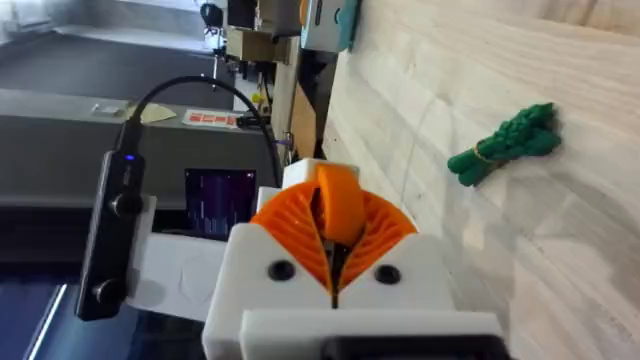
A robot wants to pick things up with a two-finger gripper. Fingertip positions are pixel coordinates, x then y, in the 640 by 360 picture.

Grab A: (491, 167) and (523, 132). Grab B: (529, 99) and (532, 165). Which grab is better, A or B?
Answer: B

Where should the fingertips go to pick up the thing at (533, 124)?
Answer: [[492, 126], [508, 183]]

